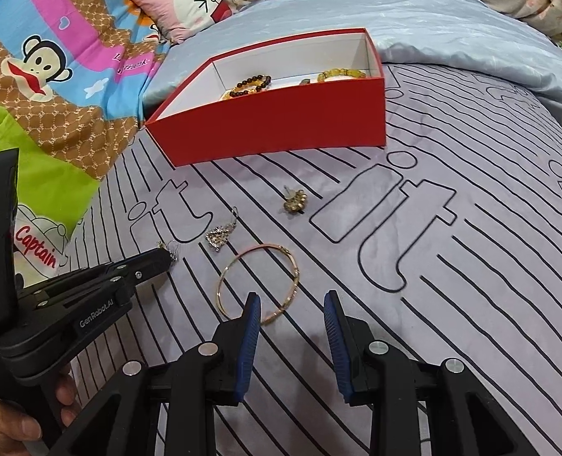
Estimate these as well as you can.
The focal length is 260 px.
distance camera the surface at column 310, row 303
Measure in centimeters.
About 15.0 cm.
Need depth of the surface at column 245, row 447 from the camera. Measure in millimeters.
Roughly 109 mm from the viewpoint.
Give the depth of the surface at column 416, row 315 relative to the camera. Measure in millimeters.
Roughly 125 mm.
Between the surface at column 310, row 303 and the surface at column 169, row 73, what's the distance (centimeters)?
Close to 53.0 cm.
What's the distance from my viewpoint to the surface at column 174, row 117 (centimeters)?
Depth: 21.0 cm.
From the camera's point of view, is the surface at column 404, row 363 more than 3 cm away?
Yep
